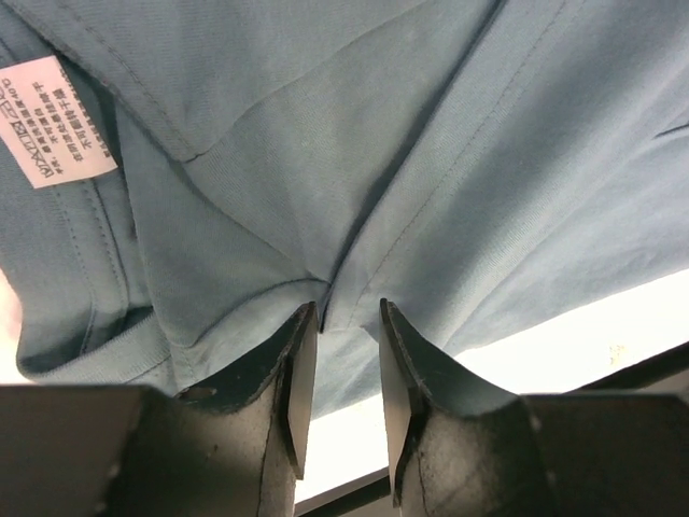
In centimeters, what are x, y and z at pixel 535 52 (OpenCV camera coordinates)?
(5.5, -6.2, 12.4)

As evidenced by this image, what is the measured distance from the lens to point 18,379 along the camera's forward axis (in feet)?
0.48

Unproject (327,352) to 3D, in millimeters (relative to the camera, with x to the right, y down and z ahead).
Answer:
(-9, 38, 175)

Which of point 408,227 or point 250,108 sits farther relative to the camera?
point 408,227

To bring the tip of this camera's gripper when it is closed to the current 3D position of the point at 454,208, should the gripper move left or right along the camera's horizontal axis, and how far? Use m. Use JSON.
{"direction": "right", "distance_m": 0.038}

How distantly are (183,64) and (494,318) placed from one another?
0.518 feet

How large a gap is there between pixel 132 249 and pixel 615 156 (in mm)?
159

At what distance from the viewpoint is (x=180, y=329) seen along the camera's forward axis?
0.14m

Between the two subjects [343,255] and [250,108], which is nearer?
[250,108]

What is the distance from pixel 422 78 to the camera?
12.3 centimetres

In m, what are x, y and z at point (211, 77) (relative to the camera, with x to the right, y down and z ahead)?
(-0.034, -0.045, 0.102)

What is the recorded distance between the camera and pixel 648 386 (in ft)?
1.03

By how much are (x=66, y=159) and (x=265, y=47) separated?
0.05 metres

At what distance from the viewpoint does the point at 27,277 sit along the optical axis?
0.383ft

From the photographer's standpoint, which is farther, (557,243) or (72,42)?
(557,243)

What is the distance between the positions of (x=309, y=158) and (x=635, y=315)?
0.753 feet

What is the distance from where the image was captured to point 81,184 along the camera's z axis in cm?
10.4

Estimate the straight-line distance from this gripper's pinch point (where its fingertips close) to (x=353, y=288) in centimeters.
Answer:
1.0

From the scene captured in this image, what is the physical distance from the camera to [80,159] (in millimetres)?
94

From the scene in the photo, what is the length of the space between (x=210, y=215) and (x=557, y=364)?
226mm

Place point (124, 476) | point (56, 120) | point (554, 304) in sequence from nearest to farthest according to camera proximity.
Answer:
point (124, 476) < point (56, 120) < point (554, 304)

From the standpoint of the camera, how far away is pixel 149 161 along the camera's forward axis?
11.0 cm

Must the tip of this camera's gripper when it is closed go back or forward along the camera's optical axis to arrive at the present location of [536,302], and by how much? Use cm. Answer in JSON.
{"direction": "forward", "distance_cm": 4.8}

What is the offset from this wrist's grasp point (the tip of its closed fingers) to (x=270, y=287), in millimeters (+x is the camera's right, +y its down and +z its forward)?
(-27, -9, 1)

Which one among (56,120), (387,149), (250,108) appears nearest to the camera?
(56,120)

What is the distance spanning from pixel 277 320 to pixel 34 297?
75mm

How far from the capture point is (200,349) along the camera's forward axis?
0.14 metres
